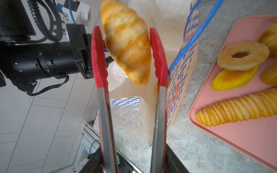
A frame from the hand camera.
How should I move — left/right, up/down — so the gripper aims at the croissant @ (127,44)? 0.010 meters to the left and 0.082 meters up
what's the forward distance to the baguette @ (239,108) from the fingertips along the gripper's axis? 0.162 meters
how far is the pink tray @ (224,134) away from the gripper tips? 0.353 meters
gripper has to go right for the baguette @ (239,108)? Yes
